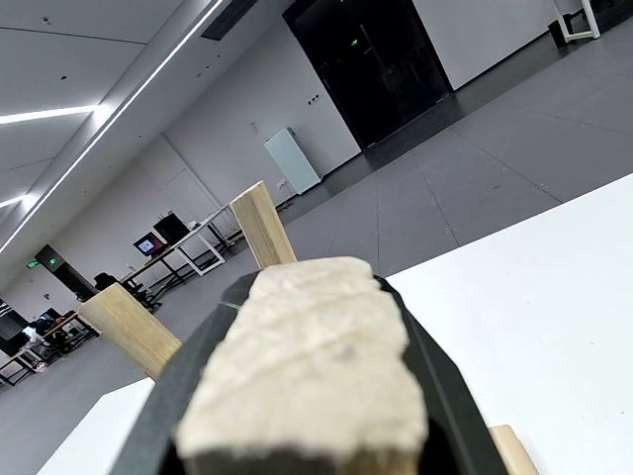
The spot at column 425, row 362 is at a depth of 6.5 cm.
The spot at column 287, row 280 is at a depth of 8.3 cm.
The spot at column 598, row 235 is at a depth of 29.2 cm.
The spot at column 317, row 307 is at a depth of 7.4 cm.
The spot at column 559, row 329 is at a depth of 24.3 cm.
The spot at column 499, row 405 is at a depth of 22.4 cm.
